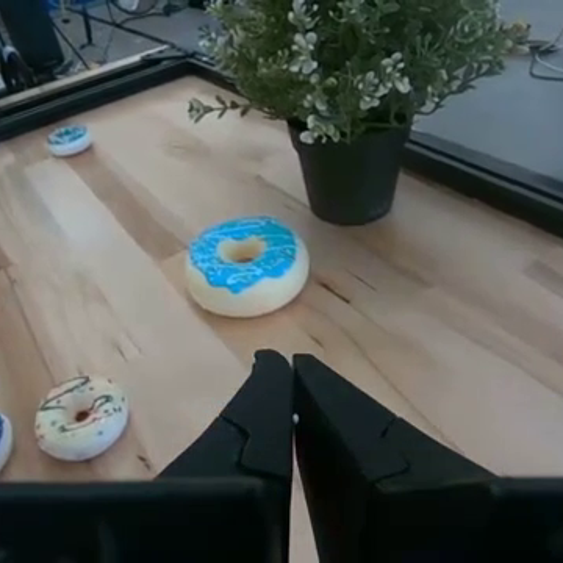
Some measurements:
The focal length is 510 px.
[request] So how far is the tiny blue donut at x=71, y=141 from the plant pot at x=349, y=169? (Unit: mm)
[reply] 345 mm
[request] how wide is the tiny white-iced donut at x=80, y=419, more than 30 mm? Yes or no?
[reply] yes
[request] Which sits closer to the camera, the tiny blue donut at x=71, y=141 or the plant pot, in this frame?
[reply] the plant pot
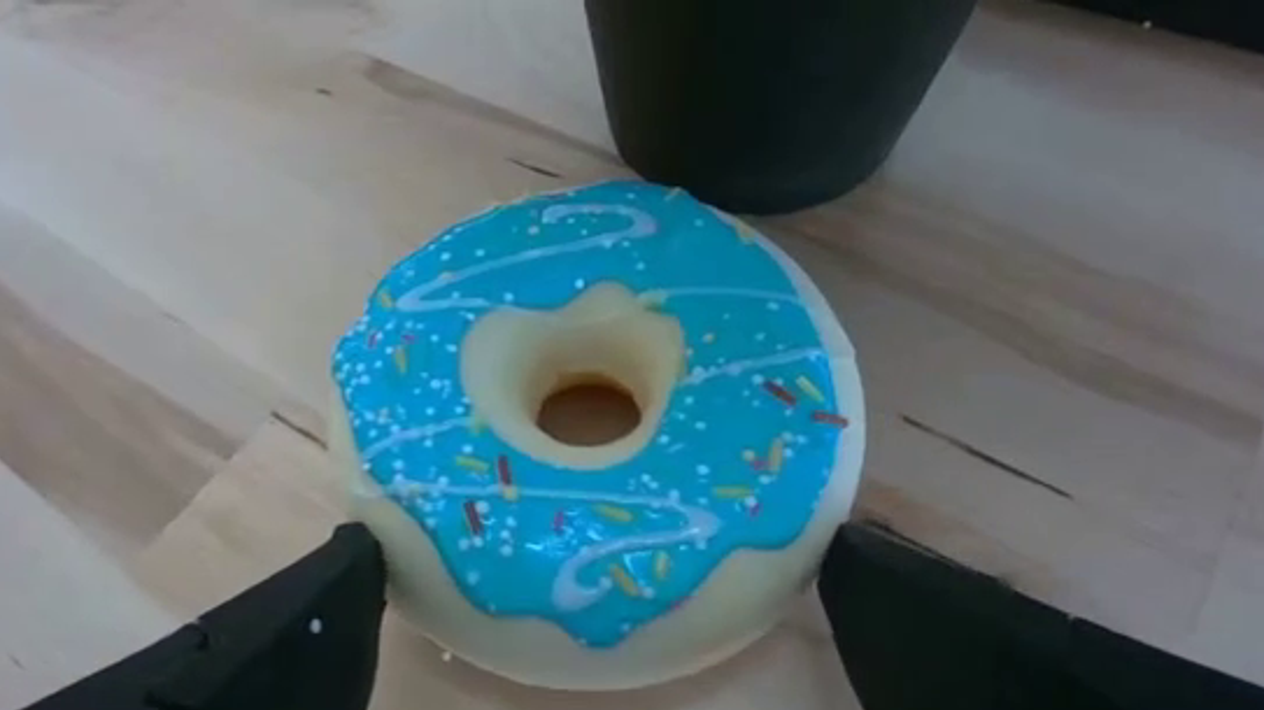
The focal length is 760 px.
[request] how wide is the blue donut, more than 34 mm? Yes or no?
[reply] yes
